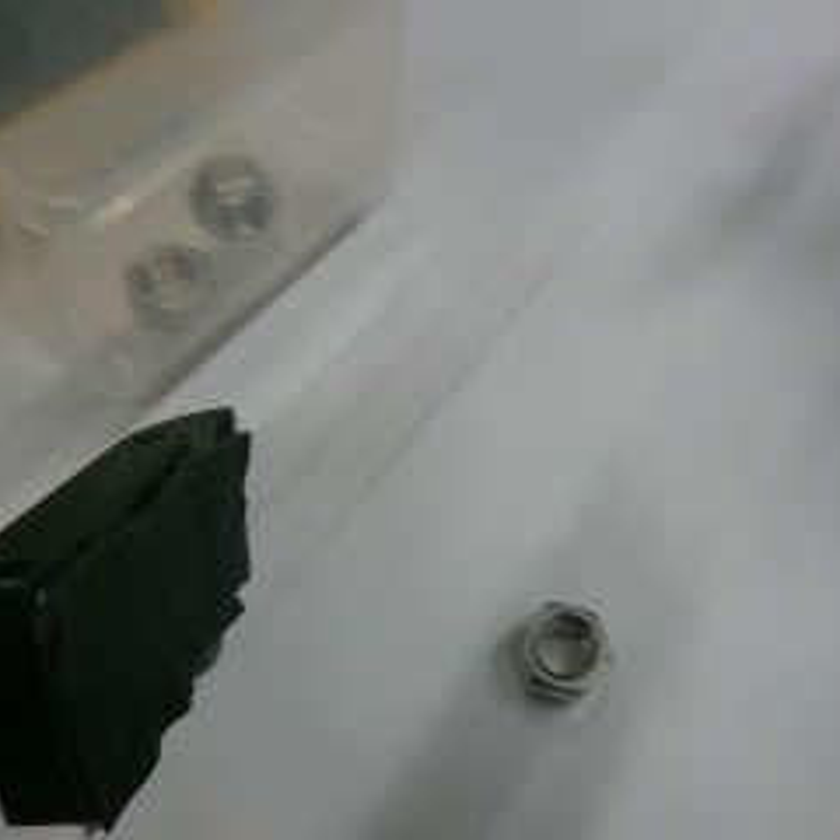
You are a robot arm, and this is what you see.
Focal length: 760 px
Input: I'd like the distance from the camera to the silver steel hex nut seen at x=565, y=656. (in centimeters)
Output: 18.4
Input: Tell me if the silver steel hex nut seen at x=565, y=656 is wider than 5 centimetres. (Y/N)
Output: N
